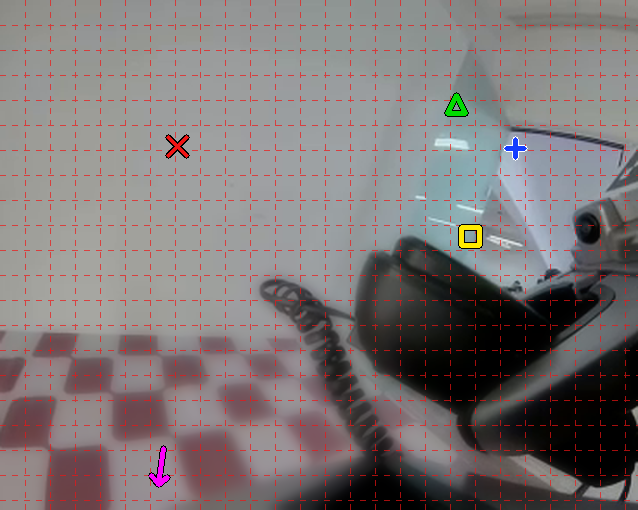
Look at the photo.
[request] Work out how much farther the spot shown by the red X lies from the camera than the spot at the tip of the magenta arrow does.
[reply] 0.70 meters
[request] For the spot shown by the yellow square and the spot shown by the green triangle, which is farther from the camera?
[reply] the spot shown by the yellow square
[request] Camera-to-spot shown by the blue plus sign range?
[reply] 2.22 meters
